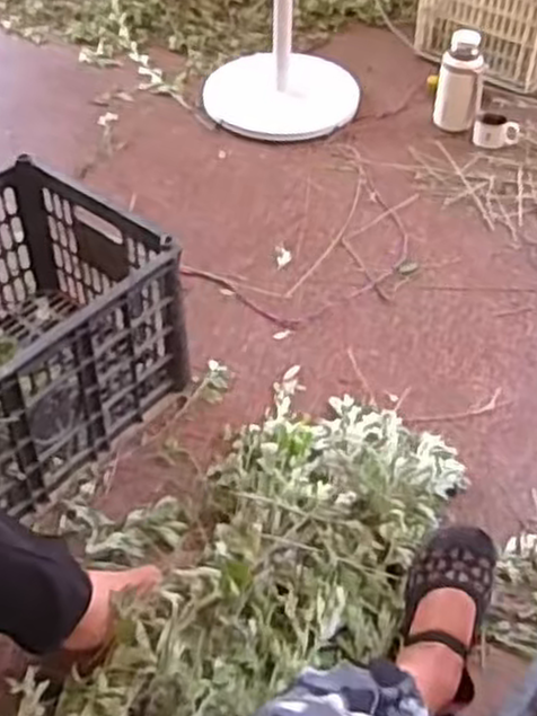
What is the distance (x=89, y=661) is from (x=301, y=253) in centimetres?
82.8

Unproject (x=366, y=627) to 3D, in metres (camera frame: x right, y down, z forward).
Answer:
(0.109, 0.298, 1.006)

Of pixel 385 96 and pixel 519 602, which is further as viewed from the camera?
pixel 385 96

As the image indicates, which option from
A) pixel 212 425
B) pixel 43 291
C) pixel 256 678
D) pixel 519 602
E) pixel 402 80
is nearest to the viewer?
pixel 256 678

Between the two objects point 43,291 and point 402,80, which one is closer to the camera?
point 43,291

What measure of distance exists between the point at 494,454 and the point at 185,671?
563 millimetres

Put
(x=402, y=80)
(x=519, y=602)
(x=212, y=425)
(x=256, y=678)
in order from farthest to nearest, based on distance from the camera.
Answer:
1. (x=402, y=80)
2. (x=212, y=425)
3. (x=519, y=602)
4. (x=256, y=678)

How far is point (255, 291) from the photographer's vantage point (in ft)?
4.83

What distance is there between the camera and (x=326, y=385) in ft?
4.32

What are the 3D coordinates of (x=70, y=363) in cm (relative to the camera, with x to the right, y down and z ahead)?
(-24.8, 0.4, 105.5)

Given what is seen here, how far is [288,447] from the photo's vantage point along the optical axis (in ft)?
3.79

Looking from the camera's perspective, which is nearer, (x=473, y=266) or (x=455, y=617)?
(x=455, y=617)

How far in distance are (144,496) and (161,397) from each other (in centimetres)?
16.0

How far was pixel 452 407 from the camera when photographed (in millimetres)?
1309

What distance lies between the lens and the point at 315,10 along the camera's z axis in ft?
7.38

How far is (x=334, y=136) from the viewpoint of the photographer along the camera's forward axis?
1815mm

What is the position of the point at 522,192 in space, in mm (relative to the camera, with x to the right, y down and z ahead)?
(522, -344, 1704)

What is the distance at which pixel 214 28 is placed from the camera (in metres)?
2.09

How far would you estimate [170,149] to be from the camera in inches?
69.68

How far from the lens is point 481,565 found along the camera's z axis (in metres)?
0.97

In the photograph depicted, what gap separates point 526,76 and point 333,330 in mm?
988

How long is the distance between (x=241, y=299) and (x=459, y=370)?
1.249ft

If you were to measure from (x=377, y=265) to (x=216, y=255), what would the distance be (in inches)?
11.65
